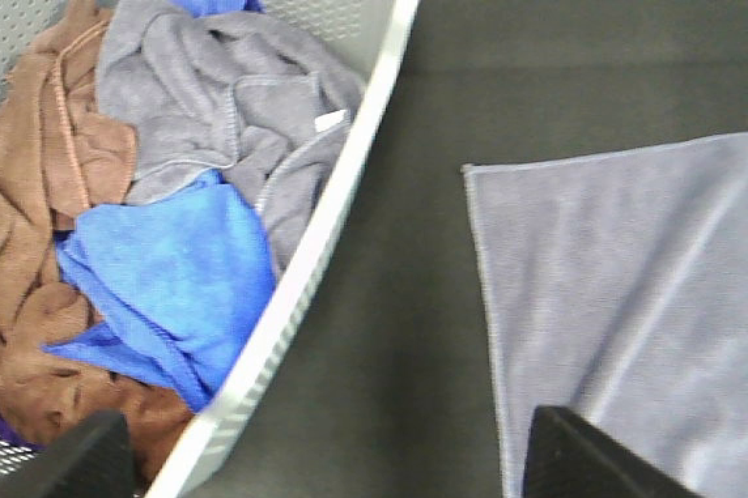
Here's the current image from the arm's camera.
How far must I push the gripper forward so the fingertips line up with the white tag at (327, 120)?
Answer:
~34.5cm.
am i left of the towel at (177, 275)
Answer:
No.
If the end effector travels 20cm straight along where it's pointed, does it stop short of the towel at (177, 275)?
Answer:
Yes.
